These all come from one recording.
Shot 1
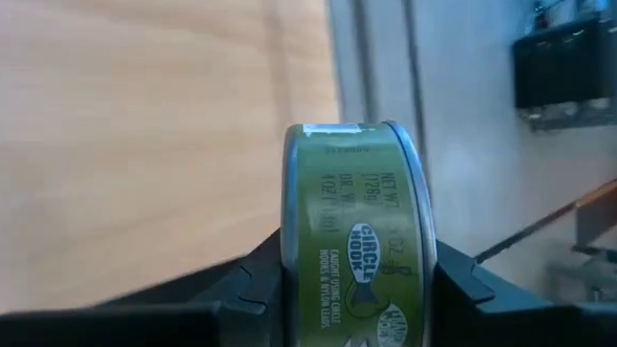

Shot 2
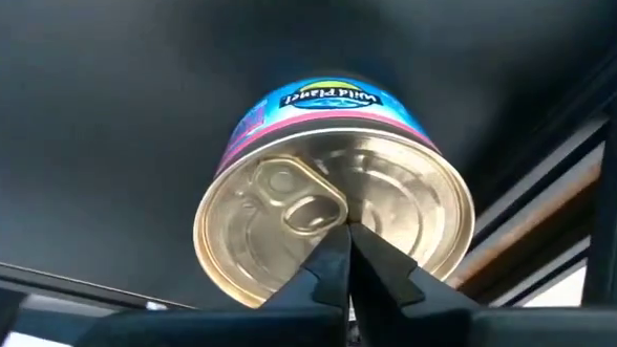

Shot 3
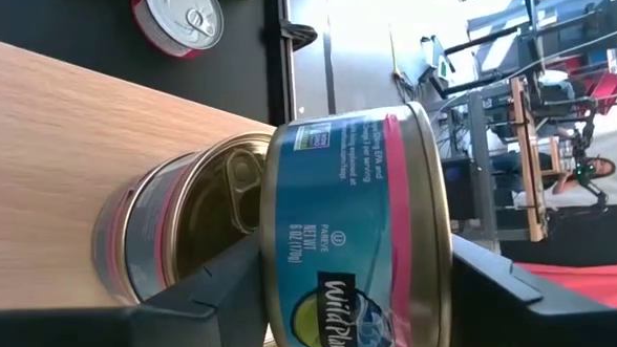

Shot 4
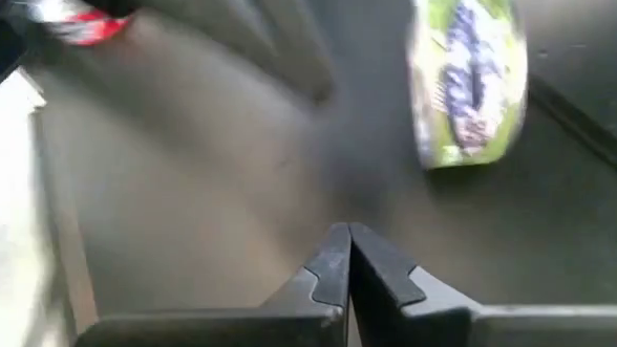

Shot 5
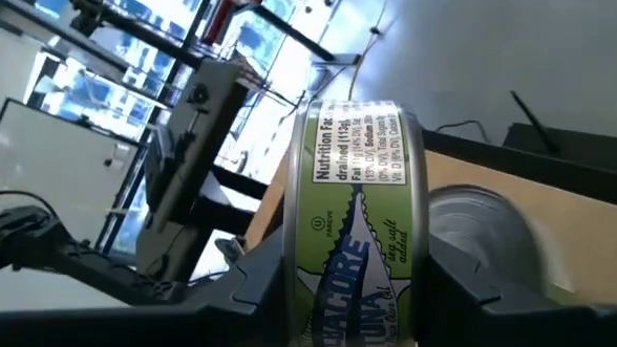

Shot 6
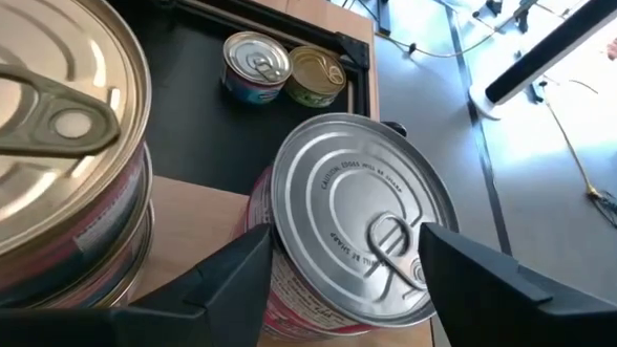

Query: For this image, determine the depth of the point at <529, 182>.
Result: Depth: 6.6 feet.
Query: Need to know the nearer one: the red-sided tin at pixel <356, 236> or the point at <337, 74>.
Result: The red-sided tin at pixel <356, 236> is closest.
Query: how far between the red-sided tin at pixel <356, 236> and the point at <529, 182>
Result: I get 7.6 feet.
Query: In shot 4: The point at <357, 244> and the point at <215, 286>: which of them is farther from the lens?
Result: Farther: the point at <215, 286>
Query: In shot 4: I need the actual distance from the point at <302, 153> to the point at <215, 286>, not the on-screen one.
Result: Looks like 0.3 feet.
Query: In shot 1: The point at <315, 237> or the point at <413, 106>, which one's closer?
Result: It's the point at <315, 237>.
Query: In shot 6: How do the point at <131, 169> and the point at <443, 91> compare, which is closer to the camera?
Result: The point at <131, 169> is closer to the camera.
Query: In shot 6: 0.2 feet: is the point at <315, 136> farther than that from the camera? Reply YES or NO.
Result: YES
